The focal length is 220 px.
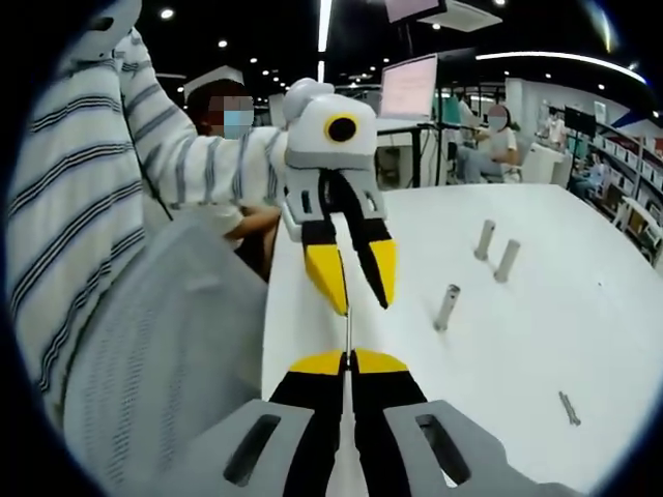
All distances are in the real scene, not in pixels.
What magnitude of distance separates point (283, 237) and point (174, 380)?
1.056ft

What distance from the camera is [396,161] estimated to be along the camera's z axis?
2167 millimetres

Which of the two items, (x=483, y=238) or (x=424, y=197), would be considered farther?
(x=424, y=197)

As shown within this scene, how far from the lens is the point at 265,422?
0.157 ft

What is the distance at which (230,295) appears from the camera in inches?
9.77

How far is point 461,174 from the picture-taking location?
172.4 cm

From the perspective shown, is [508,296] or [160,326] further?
[508,296]

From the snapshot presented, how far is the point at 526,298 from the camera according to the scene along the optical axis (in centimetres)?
22.3

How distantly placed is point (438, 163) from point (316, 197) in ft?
6.382

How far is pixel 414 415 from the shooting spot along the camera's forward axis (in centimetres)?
4.8

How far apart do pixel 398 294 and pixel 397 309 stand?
0.080ft

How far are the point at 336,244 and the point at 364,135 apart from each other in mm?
92

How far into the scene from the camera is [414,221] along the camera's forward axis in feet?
1.360

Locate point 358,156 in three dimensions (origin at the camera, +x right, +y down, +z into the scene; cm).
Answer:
(1.5, -8.3, 17.6)

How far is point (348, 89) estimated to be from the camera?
13.807 feet

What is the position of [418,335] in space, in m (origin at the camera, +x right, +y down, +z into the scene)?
(0.083, 0.090, 0.218)

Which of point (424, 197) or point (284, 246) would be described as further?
point (424, 197)
